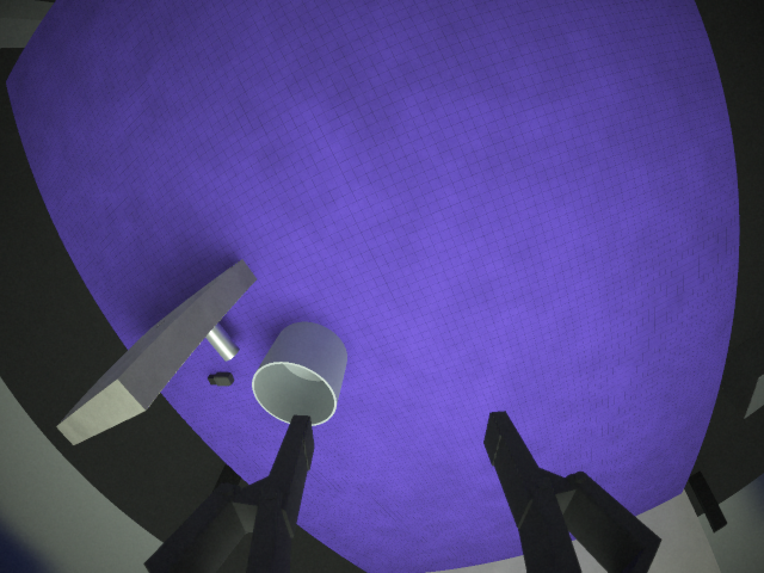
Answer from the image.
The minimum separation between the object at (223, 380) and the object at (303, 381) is 8.7 cm.
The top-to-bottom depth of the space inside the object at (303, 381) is 7.7 cm.
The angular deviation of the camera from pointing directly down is 26 deg.
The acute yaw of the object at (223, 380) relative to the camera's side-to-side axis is 10 deg.
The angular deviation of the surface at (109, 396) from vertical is 89 deg.
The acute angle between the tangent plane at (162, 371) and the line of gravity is 0 deg.
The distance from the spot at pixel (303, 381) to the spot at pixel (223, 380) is 11.9 cm.
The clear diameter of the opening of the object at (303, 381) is 9.1 cm.
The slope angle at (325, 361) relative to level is 89 deg.
